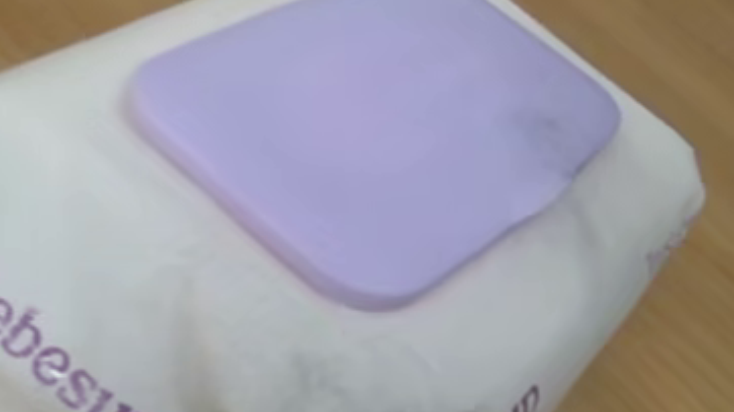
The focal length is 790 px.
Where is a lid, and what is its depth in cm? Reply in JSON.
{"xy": [376, 130], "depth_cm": 15.1}
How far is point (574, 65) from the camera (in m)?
0.196
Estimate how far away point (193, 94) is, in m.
0.140
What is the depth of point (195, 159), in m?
0.129
